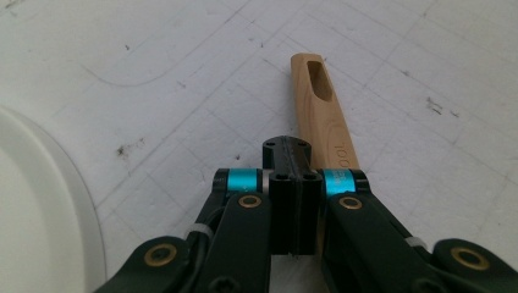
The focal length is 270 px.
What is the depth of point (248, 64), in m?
0.134
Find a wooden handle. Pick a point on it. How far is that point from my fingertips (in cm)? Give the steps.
Where the fingertips would meet: at (281, 164), depth ~ 11.4 cm
Wooden handle: at (323, 126), depth ~ 9.3 cm
Forward = object depth - fingertip depth = 9.3 - 11.4 = -2.1 cm
Right of the fingertips ~ 1.3 cm
Down from the fingertips ~ -1.4 cm
Distance = sqrt(forward**2 + right**2 + down**2) = sqrt((-2.1)**2 + 1.3**2 + (-1.4)**2) = 2.8 cm
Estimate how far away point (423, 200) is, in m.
0.110
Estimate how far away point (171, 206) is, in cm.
10.9
